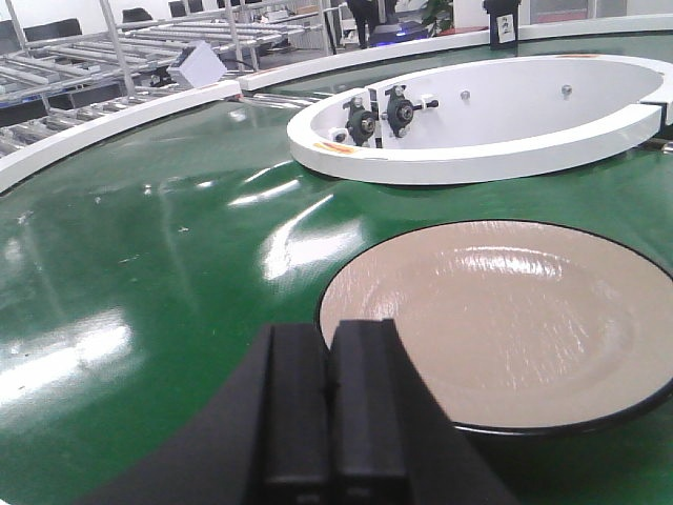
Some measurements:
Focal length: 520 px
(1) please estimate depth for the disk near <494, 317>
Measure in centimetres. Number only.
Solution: 33.6
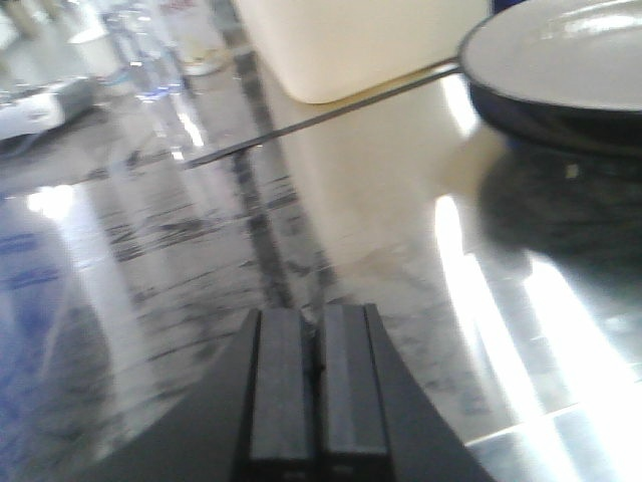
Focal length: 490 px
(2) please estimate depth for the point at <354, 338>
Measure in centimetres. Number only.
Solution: 9.7
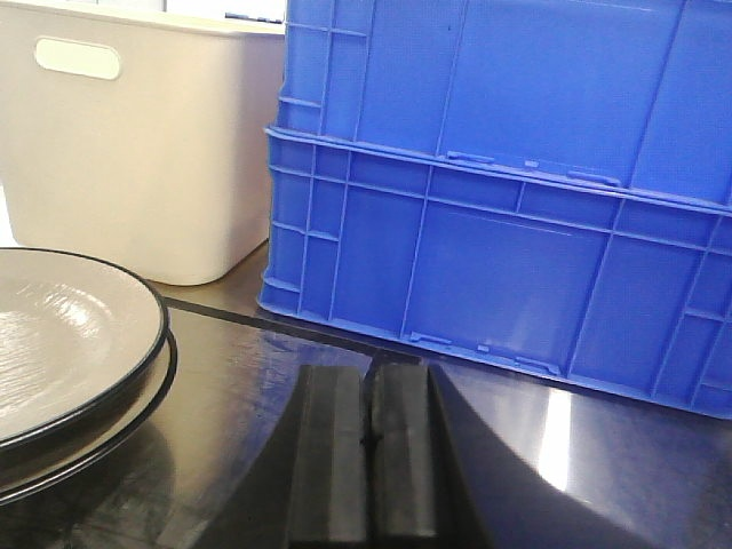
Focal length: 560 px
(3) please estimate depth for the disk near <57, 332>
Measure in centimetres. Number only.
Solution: 34.7
